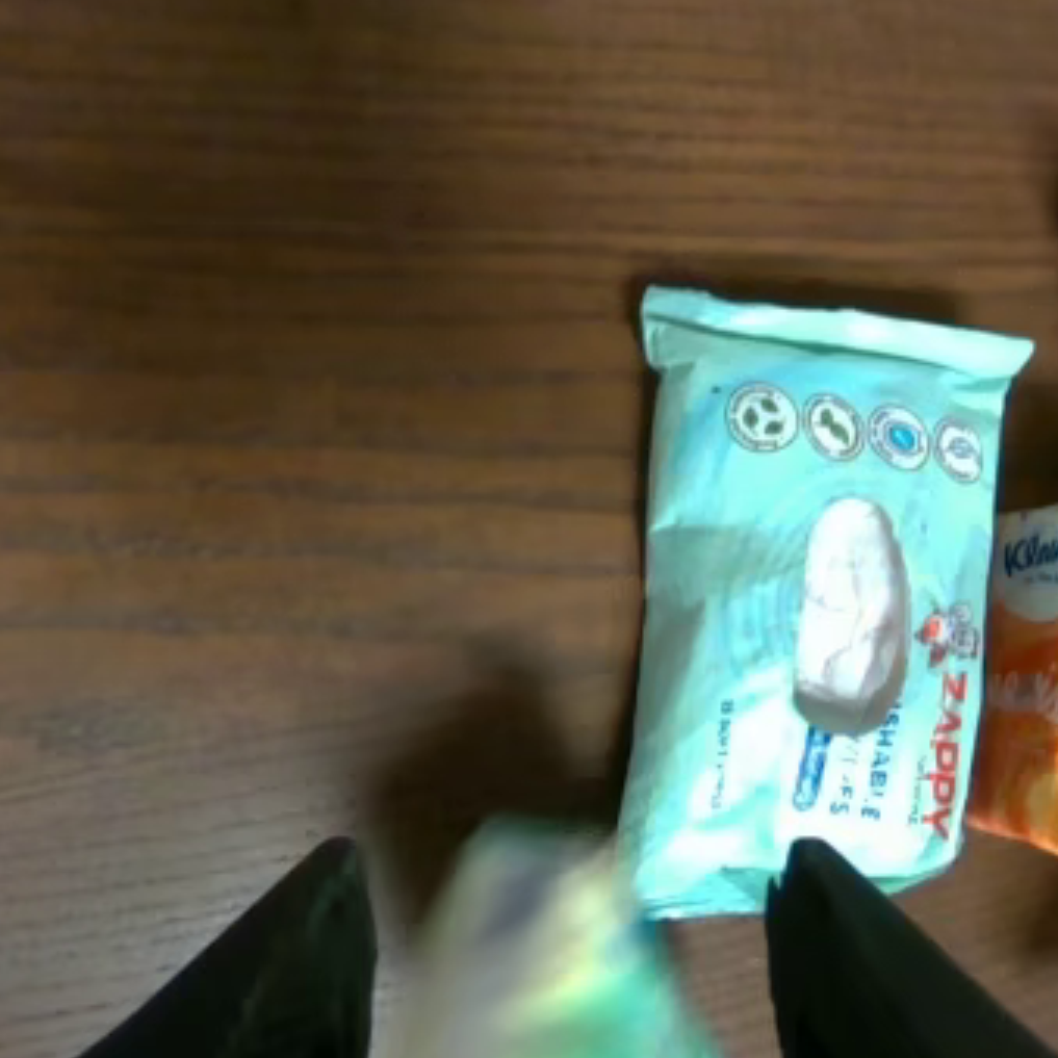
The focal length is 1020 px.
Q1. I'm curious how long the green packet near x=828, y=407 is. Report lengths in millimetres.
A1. 112 millimeters

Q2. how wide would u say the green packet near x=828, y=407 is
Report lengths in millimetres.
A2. 66 millimeters

